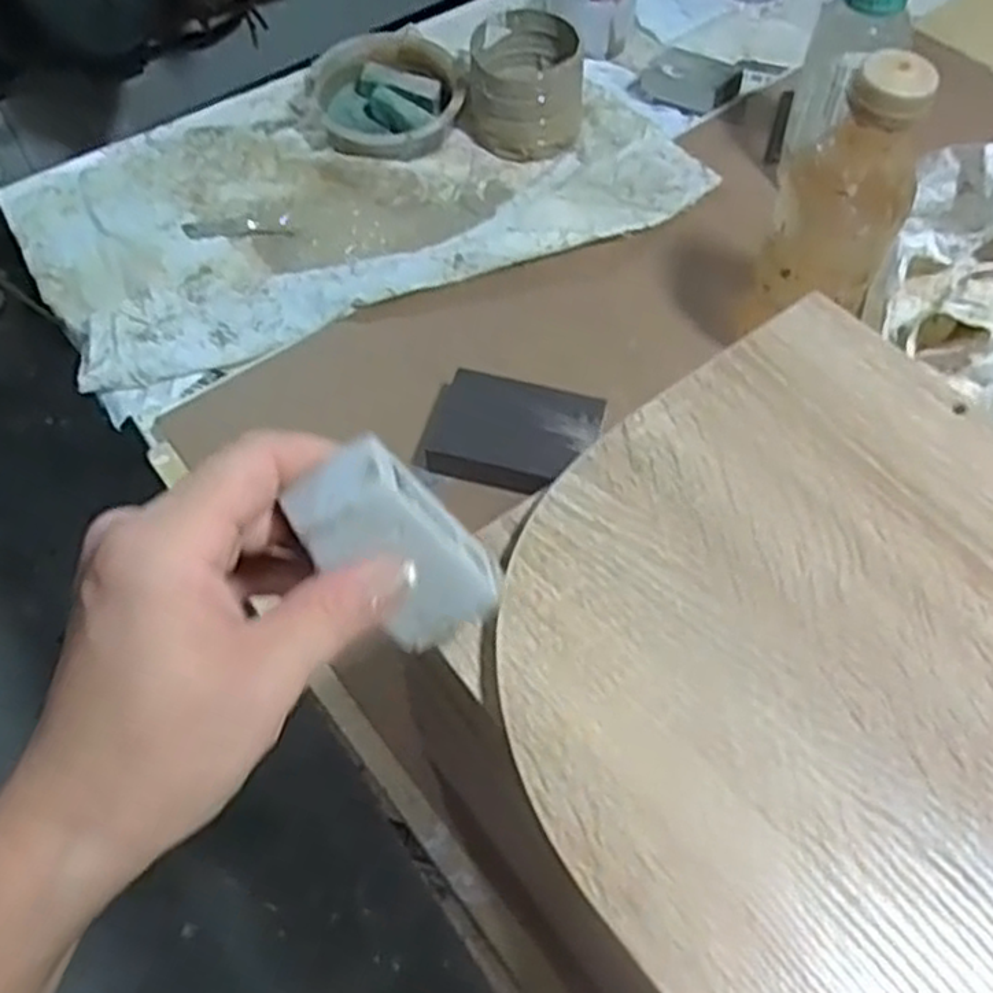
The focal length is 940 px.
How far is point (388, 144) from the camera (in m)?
0.772
